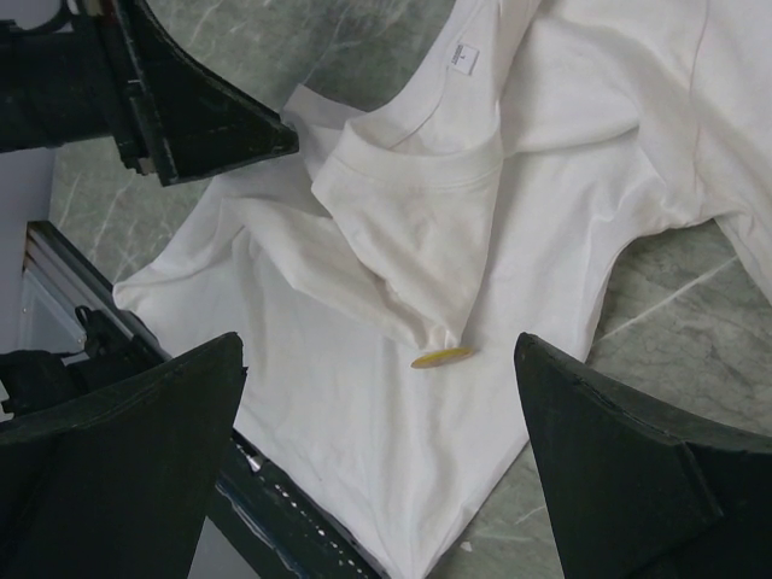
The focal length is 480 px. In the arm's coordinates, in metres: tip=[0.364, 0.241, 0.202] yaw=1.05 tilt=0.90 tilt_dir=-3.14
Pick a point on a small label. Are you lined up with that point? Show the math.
Small label: pixel (463, 54)
Going straight down, the gripper lands at: (541, 284)
Error right in the image: about -0.039 m
Error up in the image: about 0.134 m
Image right, in the arm's axes = (cos(yaw), sin(yaw)) = (cos(1.05), sin(1.05)) = (0.498, 0.867)
Image up, in the arm's axes = (-sin(yaw), cos(yaw)) = (-0.867, 0.498)
Move = error right * image right + error up * image up = -0.039 * (0.498, 0.867) + 0.134 * (-0.867, 0.498) = (-0.136, 0.033) m
Goal = tip + move = (0.364, 0.241) + (-0.136, 0.033) = (0.228, 0.274) m
Distance to move = sqrt((-0.136)^2 + 0.033^2) = 0.140 m
Lined up (within 0.02 m)? 0.140 >= 0.02, so no
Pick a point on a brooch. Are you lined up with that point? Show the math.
Brooch: pixel (442, 357)
Going straight down, the gripper lands at: (541, 284)
Error right in the image: about -0.057 m
Error up in the image: about -0.050 m
Image right, in the arm's axes = (cos(yaw), sin(yaw)) = (cos(1.05), sin(1.05)) = (0.498, 0.867)
Image up, in the arm's axes = (-sin(yaw), cos(yaw)) = (-0.867, 0.498)
Move = error right * image right + error up * image up = -0.057 * (0.498, 0.867) + (-0.050) * (-0.867, 0.498) = (0.015, -0.074) m
Goal = tip + move = (0.364, 0.241) + (0.015, -0.074) = (0.379, 0.167) m
Distance to move = sqrt(0.015^2 + (-0.074)^2) = 0.076 m
Lined up (within 0.02 m)? 0.076 >= 0.02, so no
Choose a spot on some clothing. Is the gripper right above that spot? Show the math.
Clothing: pixel (399, 193)
Going straight down, the gripper lands at: (541, 284)
Error right in the image: about -0.078 m
Error up in the image: about 0.057 m
Image right, in the arm's axes = (cos(yaw), sin(yaw)) = (cos(1.05), sin(1.05)) = (0.498, 0.867)
Image up, in the arm's axes = (-sin(yaw), cos(yaw)) = (-0.867, 0.498)
Move = error right * image right + error up * image up = -0.078 * (0.498, 0.867) + 0.057 * (-0.867, 0.498) = (-0.088, -0.039) m
Goal = tip + move = (0.364, 0.241) + (-0.088, -0.039) = (0.276, 0.202) m
Distance to move = sqrt((-0.088)^2 + (-0.039)^2) = 0.096 m
Lined up (within 0.02 m)? 0.096 >= 0.02, so no
